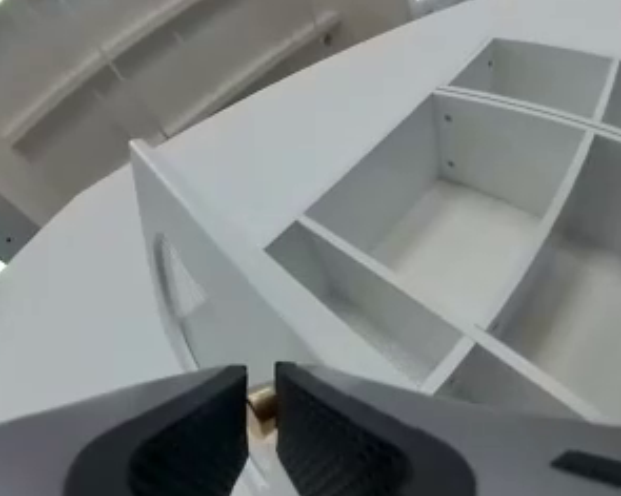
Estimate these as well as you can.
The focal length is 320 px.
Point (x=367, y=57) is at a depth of 4.3 ft.
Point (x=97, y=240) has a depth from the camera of 3.9 ft.
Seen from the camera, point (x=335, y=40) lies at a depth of 15.2 ft.
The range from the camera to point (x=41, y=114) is 8.6 ft.
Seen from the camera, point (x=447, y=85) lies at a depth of 2.0 ft.
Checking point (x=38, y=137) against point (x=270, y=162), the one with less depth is point (x=270, y=162).
